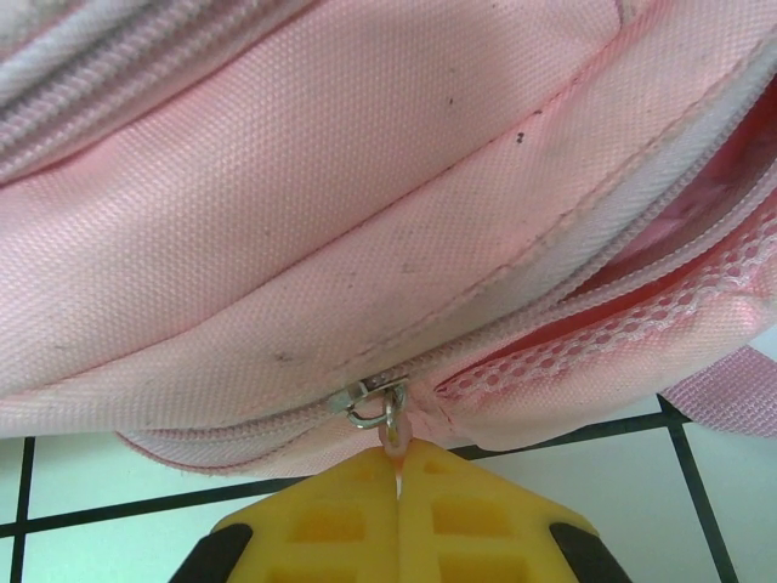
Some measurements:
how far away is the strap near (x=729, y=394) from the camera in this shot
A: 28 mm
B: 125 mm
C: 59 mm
B: 125 mm
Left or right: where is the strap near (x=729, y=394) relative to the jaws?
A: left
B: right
B: right
